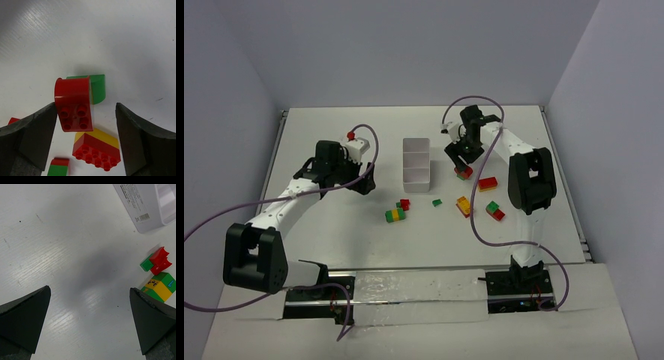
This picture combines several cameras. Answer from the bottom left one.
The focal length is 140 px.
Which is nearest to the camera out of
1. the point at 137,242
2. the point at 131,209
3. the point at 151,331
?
the point at 151,331

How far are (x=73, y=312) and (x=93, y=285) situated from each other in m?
0.060

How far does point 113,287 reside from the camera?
0.833 ft

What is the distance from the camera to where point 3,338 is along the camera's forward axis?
7.7 cm

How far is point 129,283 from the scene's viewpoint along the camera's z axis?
0.256 m

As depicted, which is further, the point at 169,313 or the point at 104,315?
the point at 104,315

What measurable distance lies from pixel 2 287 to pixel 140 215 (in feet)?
0.804

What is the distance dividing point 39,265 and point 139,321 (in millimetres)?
181

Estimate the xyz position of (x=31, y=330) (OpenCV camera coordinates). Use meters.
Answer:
(-0.043, 0.044, 0.110)

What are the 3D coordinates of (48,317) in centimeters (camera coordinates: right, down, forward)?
(-6.8, 7.8, 24.8)

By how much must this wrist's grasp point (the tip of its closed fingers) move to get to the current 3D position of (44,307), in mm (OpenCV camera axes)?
(-43, 15, -12)

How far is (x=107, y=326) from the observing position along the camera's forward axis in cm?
25.9

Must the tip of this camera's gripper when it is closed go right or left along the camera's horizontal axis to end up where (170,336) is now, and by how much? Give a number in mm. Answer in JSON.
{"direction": "right", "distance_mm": 40}

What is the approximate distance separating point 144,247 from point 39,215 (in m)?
0.187

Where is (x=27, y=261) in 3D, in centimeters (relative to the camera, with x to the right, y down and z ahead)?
(-9.9, -1.6, 23.7)

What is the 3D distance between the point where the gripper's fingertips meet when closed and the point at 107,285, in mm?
109

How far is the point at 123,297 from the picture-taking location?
0.844ft

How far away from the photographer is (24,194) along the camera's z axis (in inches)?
8.99

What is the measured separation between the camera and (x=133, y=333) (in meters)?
0.265

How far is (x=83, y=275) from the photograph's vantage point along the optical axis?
247mm

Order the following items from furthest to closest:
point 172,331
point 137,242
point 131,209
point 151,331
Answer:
point 137,242 > point 131,209 > point 151,331 > point 172,331

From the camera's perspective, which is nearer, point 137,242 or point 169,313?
point 169,313

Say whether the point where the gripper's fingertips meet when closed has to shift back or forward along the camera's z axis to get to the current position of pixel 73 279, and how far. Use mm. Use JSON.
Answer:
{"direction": "forward", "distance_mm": 97}

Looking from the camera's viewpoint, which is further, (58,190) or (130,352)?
(130,352)

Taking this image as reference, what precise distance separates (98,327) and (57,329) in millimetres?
73

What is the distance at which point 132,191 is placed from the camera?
197 mm

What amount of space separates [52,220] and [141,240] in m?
0.157
